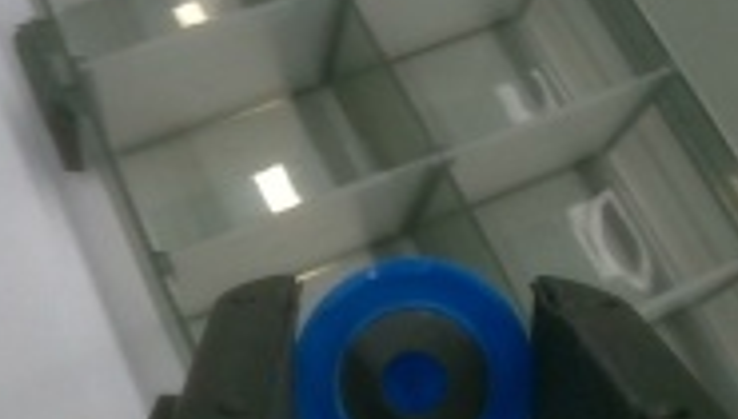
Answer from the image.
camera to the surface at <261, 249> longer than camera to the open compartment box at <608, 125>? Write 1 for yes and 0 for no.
0
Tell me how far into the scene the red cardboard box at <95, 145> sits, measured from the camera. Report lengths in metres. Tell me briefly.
I can't tell, because I don't see any red cardboard box.
